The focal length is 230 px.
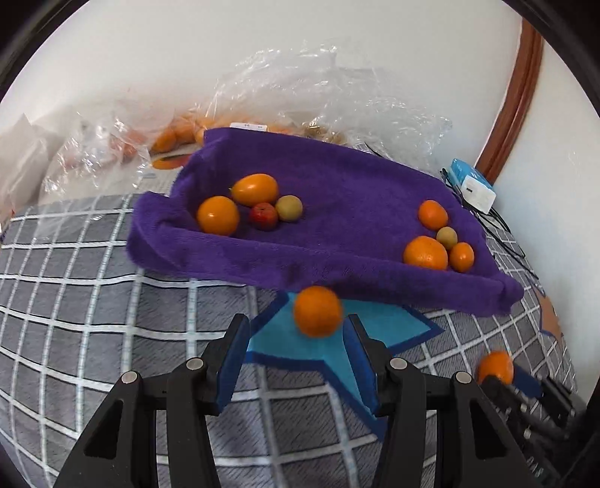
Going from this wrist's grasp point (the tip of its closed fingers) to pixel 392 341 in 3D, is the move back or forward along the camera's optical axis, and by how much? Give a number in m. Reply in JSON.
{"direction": "forward", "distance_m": 0.022}

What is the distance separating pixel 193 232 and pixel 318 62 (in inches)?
13.18

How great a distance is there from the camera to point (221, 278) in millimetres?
151

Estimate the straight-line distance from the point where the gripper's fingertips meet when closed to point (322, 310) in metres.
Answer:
0.017

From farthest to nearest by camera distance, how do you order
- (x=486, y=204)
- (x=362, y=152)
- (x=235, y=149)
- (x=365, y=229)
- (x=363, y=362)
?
(x=486, y=204) → (x=362, y=152) → (x=235, y=149) → (x=365, y=229) → (x=363, y=362)

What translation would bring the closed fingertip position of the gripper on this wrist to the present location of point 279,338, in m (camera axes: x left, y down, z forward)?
(0.010, 0.014, 0.008)

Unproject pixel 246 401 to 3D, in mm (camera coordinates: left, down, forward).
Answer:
(28, 77, 108)

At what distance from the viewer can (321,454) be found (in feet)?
0.305

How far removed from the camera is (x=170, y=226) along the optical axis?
5.19 inches

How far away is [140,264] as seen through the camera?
0.136 meters

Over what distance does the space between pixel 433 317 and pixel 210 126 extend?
0.361 metres

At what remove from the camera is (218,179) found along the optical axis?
20.6 centimetres

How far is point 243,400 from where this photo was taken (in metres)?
0.108

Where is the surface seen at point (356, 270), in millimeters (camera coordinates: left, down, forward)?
(-39, 6, 148)

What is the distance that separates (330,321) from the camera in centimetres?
13.1

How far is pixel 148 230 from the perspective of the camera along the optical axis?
128 mm

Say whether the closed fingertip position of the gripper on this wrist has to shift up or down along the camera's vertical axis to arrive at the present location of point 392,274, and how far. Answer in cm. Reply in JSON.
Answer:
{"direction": "up", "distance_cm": 2.5}

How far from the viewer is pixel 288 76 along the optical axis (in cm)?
27.4

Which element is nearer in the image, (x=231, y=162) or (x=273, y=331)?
(x=273, y=331)

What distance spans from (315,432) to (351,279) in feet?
0.327

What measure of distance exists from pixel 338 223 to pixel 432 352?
0.476 feet

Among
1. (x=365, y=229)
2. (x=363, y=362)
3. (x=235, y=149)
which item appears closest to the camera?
(x=363, y=362)

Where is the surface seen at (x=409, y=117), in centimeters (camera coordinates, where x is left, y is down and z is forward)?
(-19.5, -24.7, 30.7)

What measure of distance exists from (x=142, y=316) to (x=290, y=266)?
0.340ft

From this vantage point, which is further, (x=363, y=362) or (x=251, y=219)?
(x=251, y=219)

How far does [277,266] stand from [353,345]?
0.226ft

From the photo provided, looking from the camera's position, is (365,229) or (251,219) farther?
(365,229)
